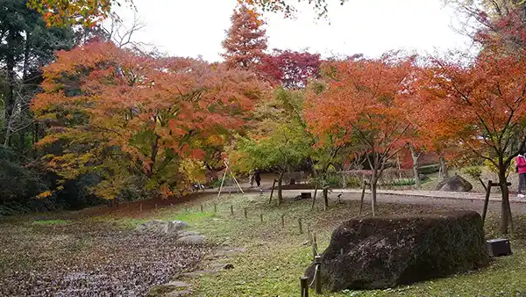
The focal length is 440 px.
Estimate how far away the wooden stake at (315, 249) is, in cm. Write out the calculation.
Edge pixels: (314, 242), (315, 256)
Actual size ≈ 22.6 cm
Size in the image = √((315 − 314)² + (256 − 242)²) = 14 px
Distance from the camera = focal length × actual size / size in the image = 440 × 22.6 / 14 = 710.3 cm
